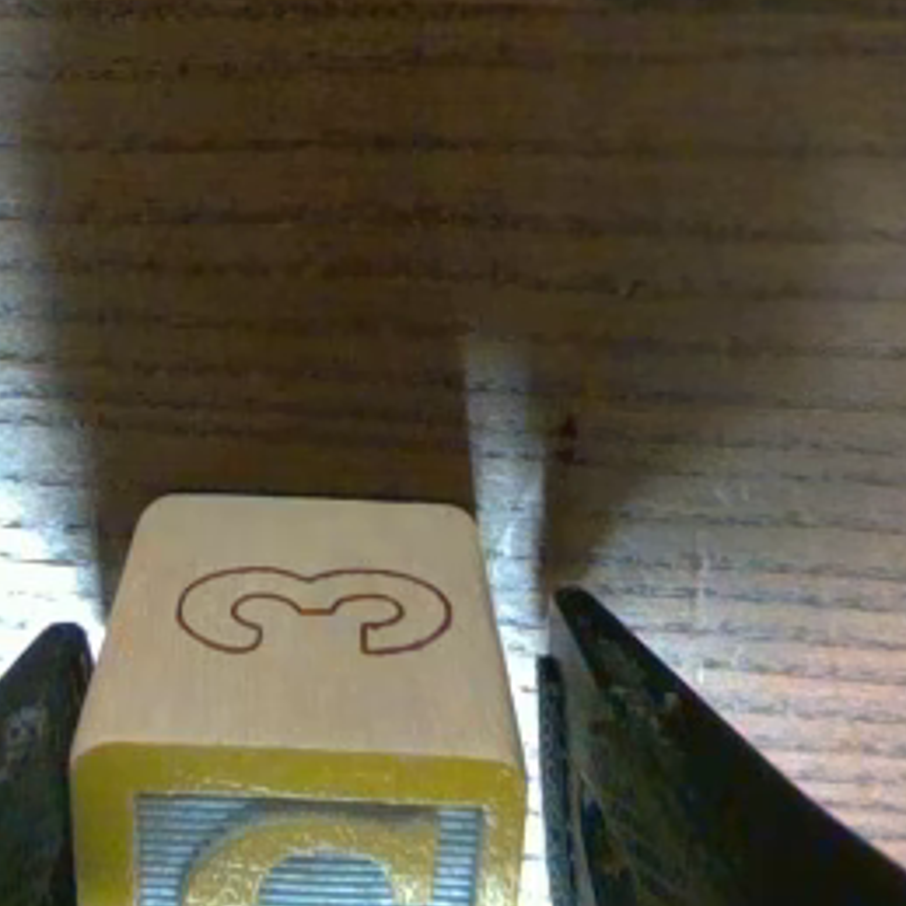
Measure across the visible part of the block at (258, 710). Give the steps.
Real size: about 2.8 cm
Edge pixels: (85, 710), (508, 710)
Size in pixels = 508 - 85 = 423 px
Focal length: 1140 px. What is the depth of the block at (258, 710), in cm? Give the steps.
Depth = focal length * real size / size in pixels = 1140 * 2.8 / 423 = 7.5 cm
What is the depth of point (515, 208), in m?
0.090
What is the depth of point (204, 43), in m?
0.087
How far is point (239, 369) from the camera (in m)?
0.096
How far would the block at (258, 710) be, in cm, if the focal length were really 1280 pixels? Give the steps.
Depth = focal length * real size / size in pixels = 1280 * 2.8 / 423 = 8.5 cm
